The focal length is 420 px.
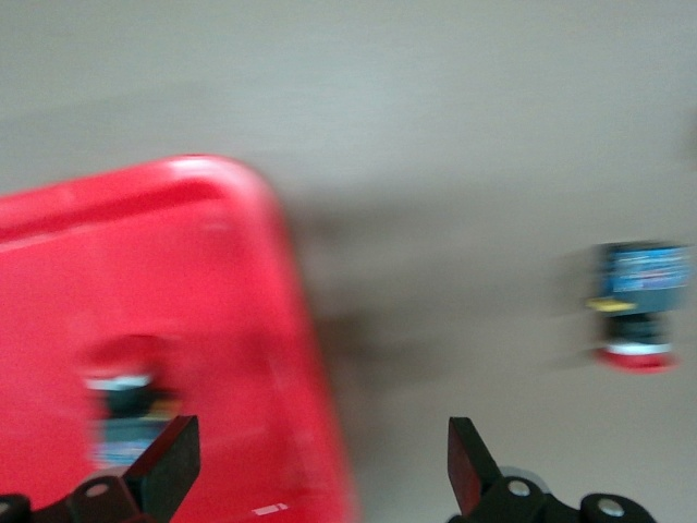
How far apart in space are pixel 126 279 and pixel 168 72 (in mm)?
119

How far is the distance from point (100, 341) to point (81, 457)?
87 millimetres

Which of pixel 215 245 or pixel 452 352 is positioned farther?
pixel 452 352

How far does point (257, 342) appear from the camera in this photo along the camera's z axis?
0.265 m

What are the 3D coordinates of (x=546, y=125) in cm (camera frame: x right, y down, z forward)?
(11.3, -8.2, 24.4)

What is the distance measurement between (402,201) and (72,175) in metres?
0.187

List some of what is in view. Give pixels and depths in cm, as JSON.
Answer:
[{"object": "red button", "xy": [125, 404], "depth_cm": 24.0}]

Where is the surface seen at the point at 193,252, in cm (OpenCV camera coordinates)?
(-9.3, -0.8, 24.6)

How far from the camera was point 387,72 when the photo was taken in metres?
0.231

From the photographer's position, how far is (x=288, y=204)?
246 mm

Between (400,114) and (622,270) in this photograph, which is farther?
(622,270)

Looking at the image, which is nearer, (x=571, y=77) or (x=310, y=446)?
(x=571, y=77)

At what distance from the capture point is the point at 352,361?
0.276m

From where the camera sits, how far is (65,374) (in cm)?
26.3

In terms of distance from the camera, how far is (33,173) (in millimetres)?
232

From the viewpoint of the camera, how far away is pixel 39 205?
0.215m

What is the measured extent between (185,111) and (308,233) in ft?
0.311

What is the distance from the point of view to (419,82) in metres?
0.233
